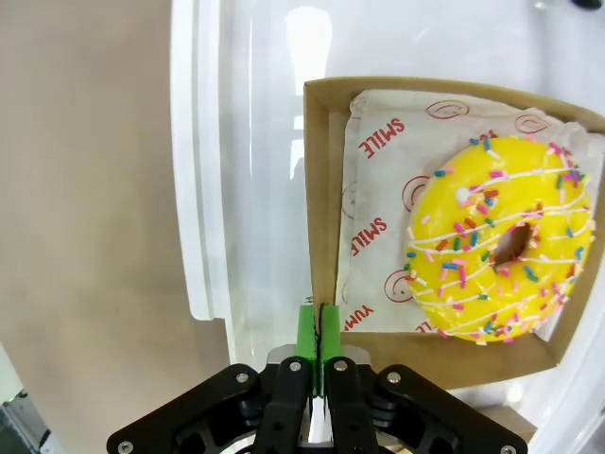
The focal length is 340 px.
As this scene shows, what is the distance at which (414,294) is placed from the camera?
0.451 feet

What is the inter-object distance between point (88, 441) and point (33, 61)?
13.82 inches

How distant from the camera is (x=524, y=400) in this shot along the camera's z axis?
0.186 meters

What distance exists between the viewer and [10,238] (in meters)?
0.182

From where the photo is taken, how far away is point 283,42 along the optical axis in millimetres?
124

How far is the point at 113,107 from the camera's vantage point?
14.8 cm

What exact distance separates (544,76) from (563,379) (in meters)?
0.204

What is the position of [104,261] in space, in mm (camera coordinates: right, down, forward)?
(-118, 16, 180)

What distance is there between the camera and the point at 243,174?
146mm

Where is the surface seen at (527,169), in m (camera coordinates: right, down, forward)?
(0.084, -0.024, 0.108)

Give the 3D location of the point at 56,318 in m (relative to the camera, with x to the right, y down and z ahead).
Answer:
(-0.183, 0.061, 0.202)

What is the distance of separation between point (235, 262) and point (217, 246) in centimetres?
1.5

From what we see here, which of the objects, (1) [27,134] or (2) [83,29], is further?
(1) [27,134]

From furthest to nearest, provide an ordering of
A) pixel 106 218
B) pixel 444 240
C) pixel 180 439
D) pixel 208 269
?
1. pixel 106 218
2. pixel 208 269
3. pixel 444 240
4. pixel 180 439

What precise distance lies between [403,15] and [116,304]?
0.218m

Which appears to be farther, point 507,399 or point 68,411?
point 68,411

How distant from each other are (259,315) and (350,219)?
0.068 m

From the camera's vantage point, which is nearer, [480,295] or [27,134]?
[480,295]

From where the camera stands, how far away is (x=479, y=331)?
13.1cm

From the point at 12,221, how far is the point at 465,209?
0.880ft

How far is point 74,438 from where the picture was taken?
0.268 metres

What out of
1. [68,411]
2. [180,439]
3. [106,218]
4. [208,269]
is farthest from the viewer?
[68,411]

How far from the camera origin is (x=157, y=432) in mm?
78
